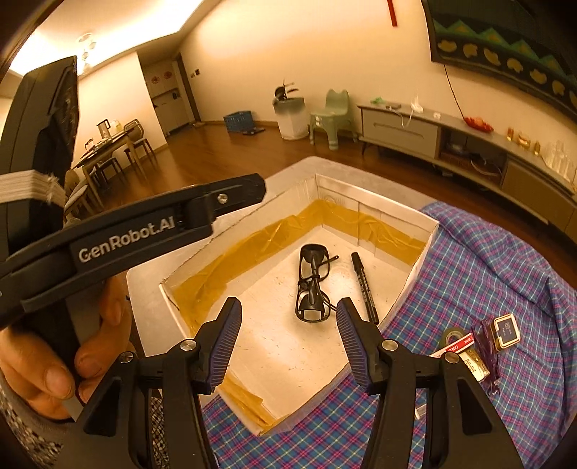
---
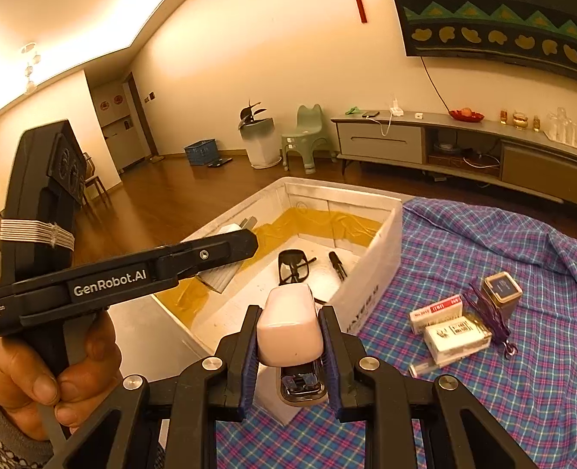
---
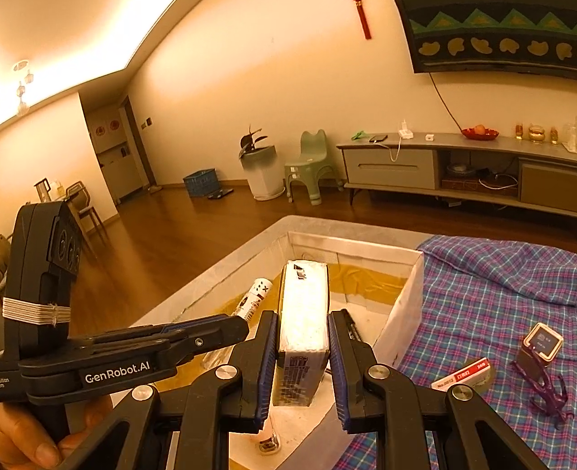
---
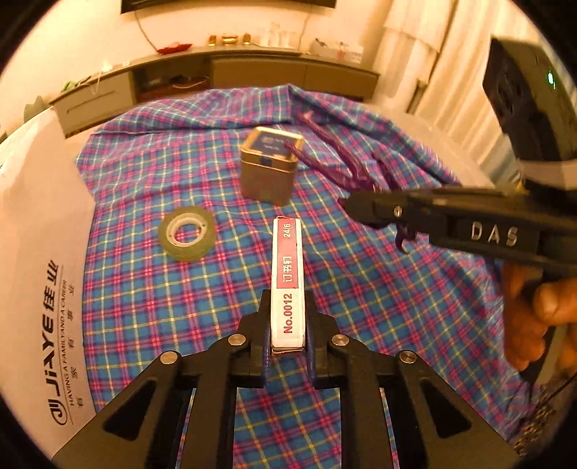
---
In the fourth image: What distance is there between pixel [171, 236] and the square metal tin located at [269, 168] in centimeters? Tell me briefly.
Somewhere around 10 cm.
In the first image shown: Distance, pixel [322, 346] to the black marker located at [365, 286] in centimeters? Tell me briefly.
Straight line: 11 cm.
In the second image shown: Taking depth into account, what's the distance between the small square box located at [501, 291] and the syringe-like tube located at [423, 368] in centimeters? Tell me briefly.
It comes to 14 cm.
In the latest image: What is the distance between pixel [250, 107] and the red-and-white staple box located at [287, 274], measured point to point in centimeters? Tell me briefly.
Approximately 28 cm.
